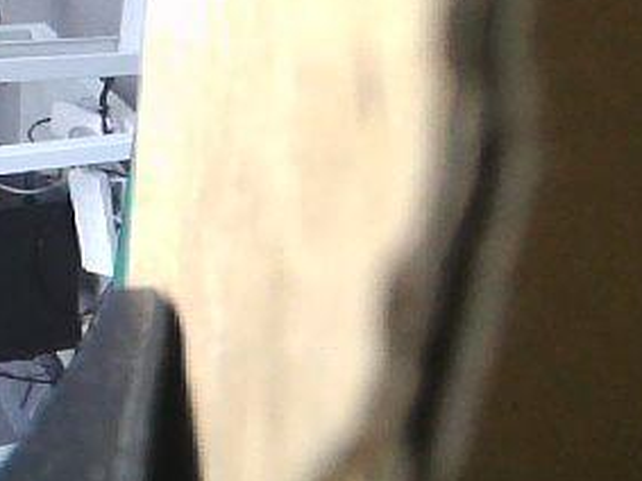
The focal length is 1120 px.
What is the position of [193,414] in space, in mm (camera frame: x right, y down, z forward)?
(-11, 15, 99)

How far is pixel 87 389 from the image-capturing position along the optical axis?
0.094 metres

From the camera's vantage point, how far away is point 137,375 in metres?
0.096

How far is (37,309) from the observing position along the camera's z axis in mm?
2510

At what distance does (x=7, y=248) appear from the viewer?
2411mm

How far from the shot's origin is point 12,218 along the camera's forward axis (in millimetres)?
2389

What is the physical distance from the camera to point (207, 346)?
0.097 m

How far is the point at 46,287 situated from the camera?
2.504m

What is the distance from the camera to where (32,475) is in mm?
82

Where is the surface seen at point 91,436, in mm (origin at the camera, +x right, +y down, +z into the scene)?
(-17, 15, 87)

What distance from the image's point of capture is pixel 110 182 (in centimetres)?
237.3
